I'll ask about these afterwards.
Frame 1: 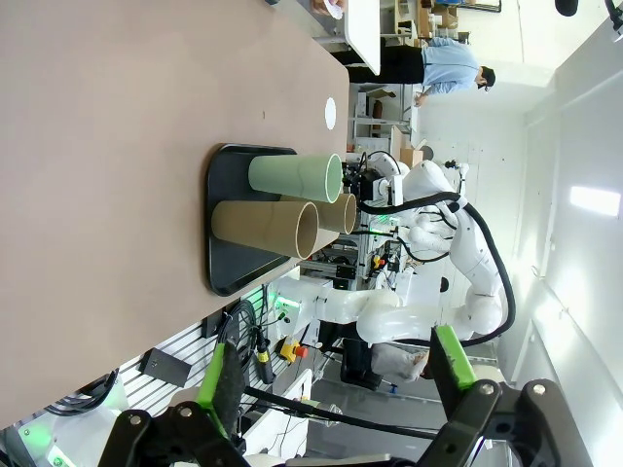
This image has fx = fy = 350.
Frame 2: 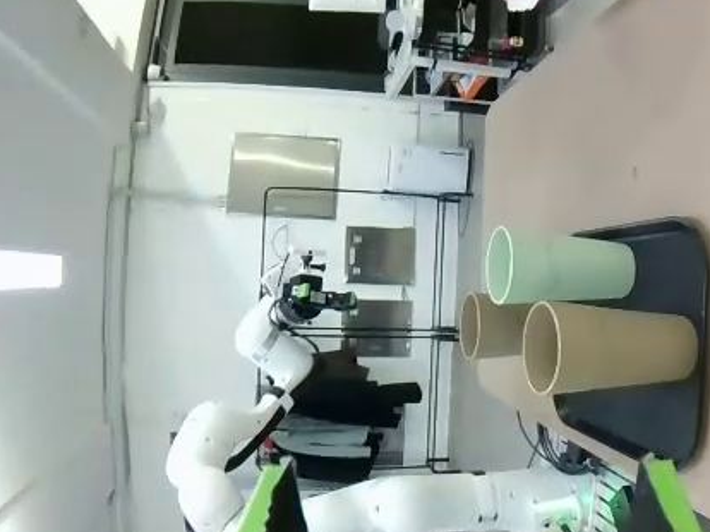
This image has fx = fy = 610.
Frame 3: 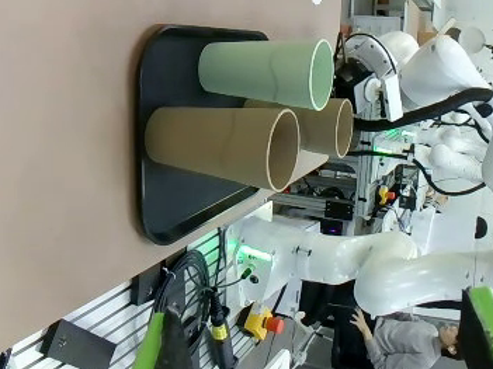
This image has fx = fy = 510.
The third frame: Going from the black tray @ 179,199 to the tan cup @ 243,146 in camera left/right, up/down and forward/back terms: 96 mm right, 64 mm up and 141 mm back.
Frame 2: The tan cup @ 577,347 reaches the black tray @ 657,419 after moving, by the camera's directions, 119 mm right, 88 mm down and 106 mm forward.
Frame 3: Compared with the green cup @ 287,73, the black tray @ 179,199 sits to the left in the photo.
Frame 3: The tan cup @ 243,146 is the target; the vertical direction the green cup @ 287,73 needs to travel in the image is down.
